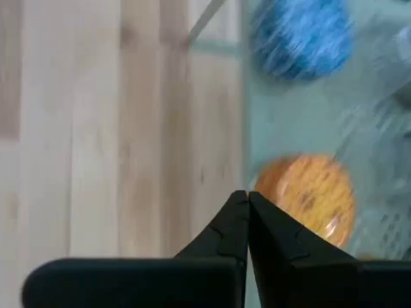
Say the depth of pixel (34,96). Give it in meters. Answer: 0.266 meters
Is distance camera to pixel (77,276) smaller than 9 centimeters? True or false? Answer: true
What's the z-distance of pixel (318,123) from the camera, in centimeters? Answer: 21.1 centimeters
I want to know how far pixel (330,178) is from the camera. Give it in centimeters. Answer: 15.9 centimeters
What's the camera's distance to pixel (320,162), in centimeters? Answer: 15.9 centimeters
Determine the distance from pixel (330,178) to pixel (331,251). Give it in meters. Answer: 0.109 meters
